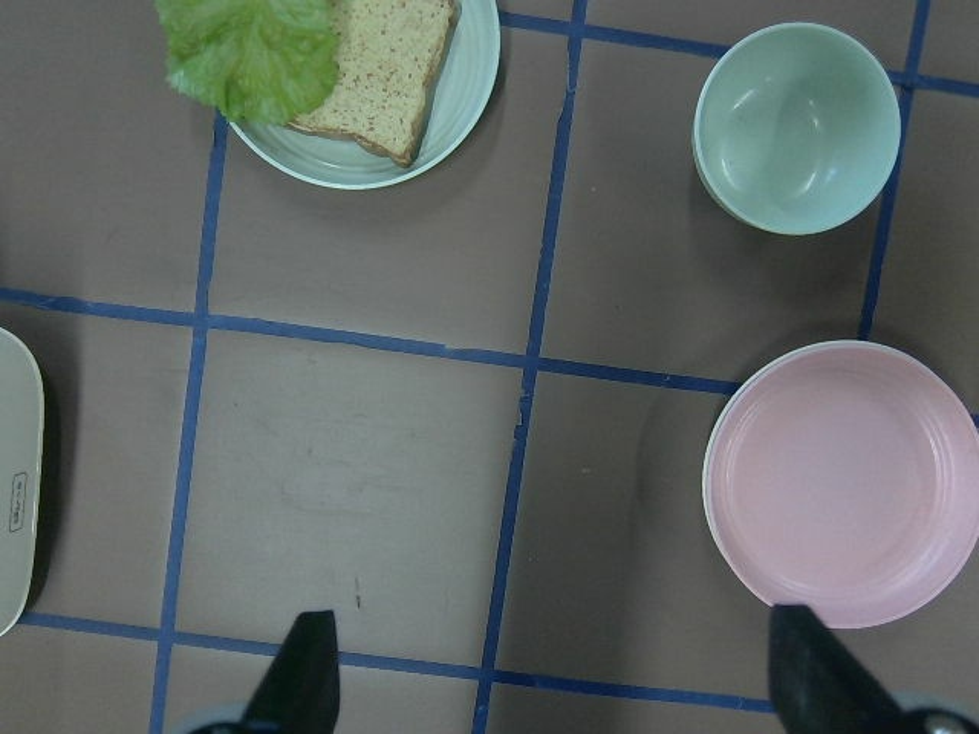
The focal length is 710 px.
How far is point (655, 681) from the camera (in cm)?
54.2
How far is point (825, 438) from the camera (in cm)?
52.4
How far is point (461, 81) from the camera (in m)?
0.50
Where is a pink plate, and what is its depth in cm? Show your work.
Location: (842, 467)
Endpoints: (841, 341), (841, 627)
Size in pixels = 627 - 341 = 286 px
True size ≈ 20.9 cm
Distance = focal length × true size / size in pixels = 710 × 20.9 / 286 = 51.9 cm
